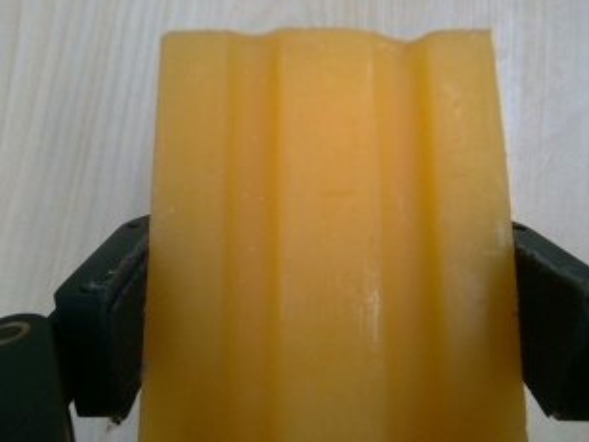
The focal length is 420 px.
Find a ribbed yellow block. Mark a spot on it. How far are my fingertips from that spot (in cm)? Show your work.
Where the fingertips would meet: pixel (318, 240), depth ≈ 11.4 cm
Ribbed yellow block: pixel (327, 221), depth ≈ 7.4 cm
Forward = object depth - fingertip depth = 7.4 - 11.4 = -4.0 cm
Right of the fingertips ≈ -0.2 cm
Down from the fingertips ≈ -0.6 cm
Distance = sqrt(forward^2 + right^2 + down^2) = sqrt((-4.0)^2 + (-0.2)^2 + (-0.6)^2) = 4.0 cm
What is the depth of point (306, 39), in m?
0.080
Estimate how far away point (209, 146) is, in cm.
7.8
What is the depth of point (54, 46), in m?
0.181
